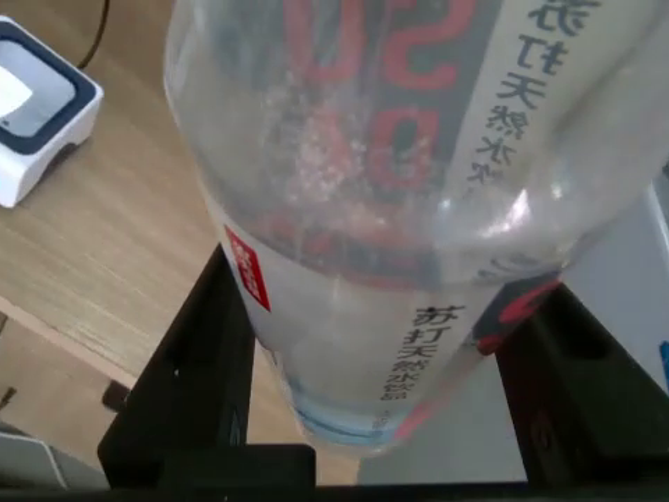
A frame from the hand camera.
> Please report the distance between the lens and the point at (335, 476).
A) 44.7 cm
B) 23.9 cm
A)
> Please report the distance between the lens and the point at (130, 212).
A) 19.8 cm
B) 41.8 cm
B)
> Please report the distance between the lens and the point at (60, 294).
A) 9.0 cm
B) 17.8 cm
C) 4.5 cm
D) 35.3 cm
D)
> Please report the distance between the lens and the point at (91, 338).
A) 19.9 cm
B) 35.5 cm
B)
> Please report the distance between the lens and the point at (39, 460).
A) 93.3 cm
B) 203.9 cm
A)
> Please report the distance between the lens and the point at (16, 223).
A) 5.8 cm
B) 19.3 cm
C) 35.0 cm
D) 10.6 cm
C)
